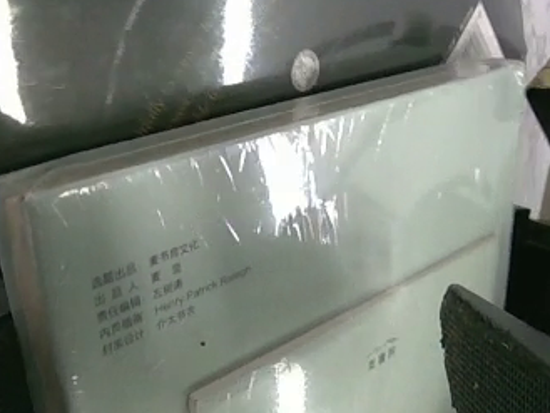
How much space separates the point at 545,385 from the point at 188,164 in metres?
0.067

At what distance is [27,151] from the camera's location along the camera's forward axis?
0.386ft

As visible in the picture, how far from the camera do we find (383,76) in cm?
17.8

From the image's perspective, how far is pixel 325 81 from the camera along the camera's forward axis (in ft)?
0.539

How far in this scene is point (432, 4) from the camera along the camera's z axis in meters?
0.185

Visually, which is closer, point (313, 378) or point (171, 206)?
point (171, 206)

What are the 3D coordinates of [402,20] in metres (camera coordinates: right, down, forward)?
(0.034, -0.050, 0.178)

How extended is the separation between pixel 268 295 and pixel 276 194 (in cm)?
2.1

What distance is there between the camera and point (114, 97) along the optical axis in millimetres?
127

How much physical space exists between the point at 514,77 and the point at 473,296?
0.270ft

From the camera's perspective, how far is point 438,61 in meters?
0.194

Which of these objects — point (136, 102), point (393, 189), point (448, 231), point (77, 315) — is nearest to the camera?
point (77, 315)

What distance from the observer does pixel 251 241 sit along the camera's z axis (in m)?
0.130

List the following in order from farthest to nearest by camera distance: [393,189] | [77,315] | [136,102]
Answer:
[393,189] > [136,102] > [77,315]

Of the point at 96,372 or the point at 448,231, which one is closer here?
the point at 96,372

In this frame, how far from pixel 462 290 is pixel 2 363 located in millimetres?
92

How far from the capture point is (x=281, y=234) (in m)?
0.135

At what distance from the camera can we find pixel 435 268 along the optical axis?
178 millimetres

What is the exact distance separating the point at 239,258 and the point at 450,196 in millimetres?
74

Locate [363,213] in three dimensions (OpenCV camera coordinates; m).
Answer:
(0.020, 0.002, 0.153)

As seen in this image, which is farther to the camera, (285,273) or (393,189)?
(393,189)

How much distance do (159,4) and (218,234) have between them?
0.154 feet

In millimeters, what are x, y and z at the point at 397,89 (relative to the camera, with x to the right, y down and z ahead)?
(30, -29, 162)
